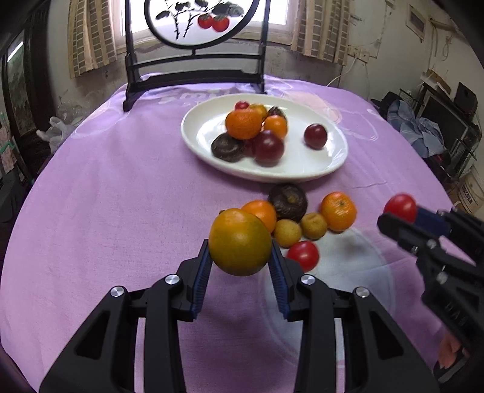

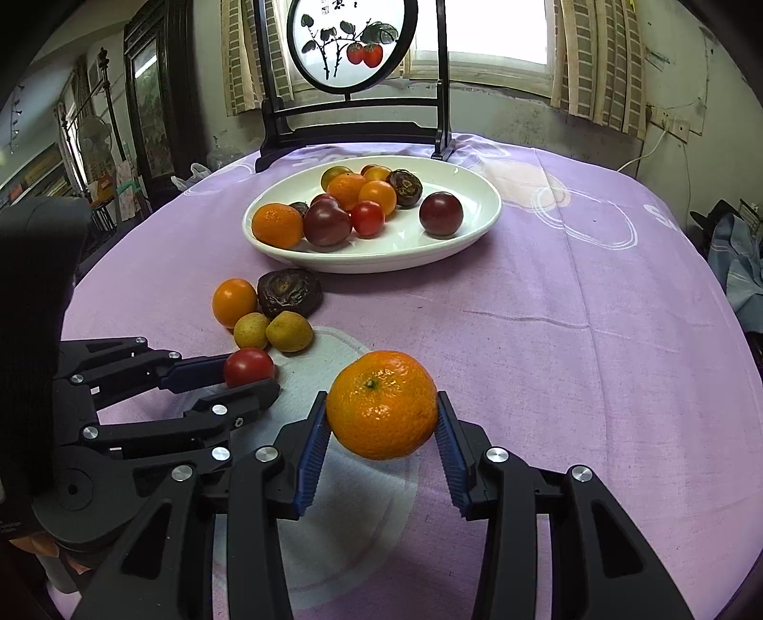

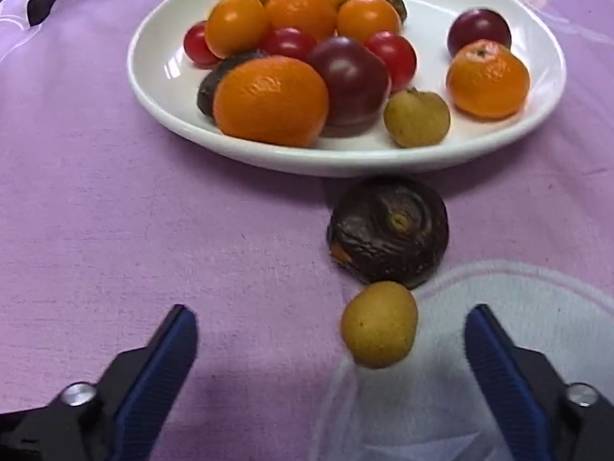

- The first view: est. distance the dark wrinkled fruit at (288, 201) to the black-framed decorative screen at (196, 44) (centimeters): 42.6
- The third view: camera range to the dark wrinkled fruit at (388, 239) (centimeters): 14.0
